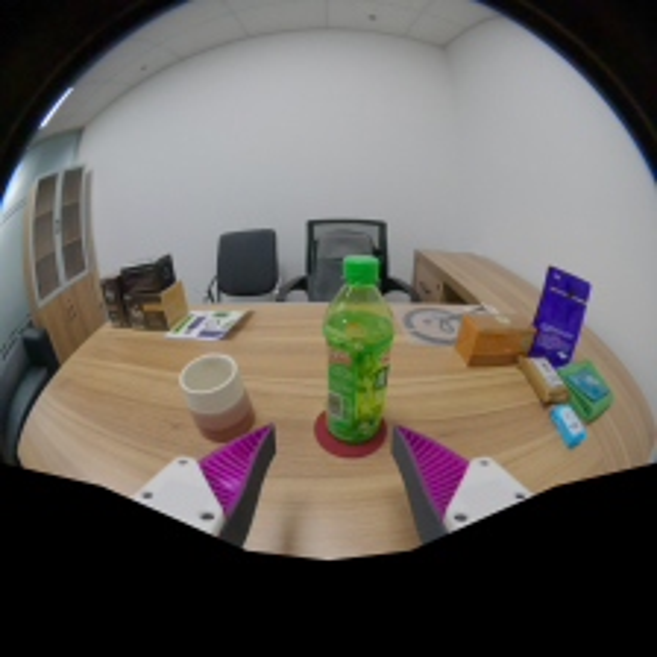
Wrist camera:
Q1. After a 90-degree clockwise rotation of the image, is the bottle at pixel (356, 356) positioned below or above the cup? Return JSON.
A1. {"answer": "below"}

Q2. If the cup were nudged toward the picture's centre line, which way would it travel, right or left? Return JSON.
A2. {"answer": "right"}

